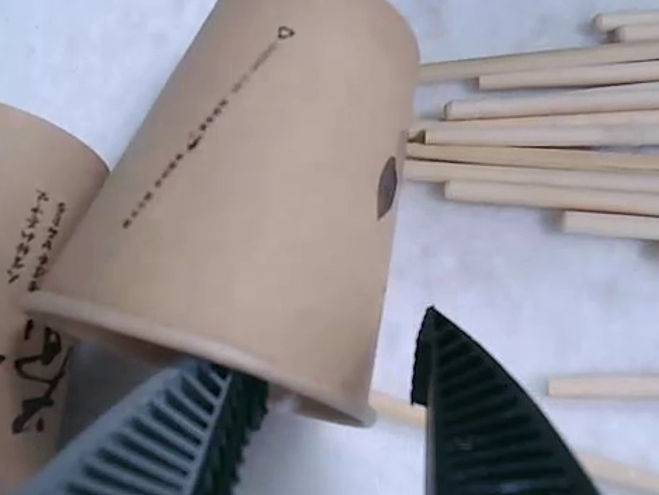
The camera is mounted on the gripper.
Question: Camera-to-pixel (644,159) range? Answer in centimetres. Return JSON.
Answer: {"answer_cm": 15.2}

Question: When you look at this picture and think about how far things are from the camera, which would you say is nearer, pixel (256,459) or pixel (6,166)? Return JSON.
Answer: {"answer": "pixel (6,166)"}

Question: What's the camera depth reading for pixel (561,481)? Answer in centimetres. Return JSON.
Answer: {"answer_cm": 8.6}

